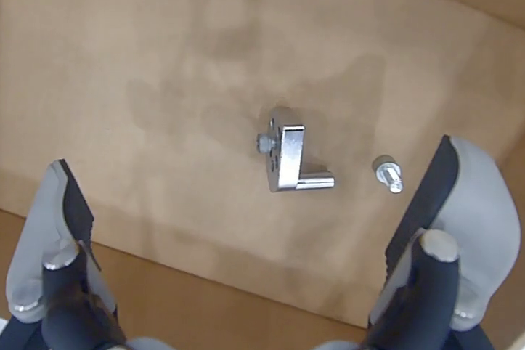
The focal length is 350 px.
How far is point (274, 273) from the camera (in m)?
0.218
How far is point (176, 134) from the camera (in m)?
0.187
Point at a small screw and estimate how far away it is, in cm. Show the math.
Position in the image: (385, 168)
Opposite edges: (380, 156), (398, 192)
Size in pixels = √((398 − 380)² + (192 − 156)²) = 40 px
Real size ≈ 2.1 cm
Depth = focal length × real size / size in pixels = 350 × 2.1 / 40 = 18.4 cm
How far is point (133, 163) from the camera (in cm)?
19.6
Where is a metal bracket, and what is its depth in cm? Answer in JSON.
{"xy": [282, 144], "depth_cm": 16.0}
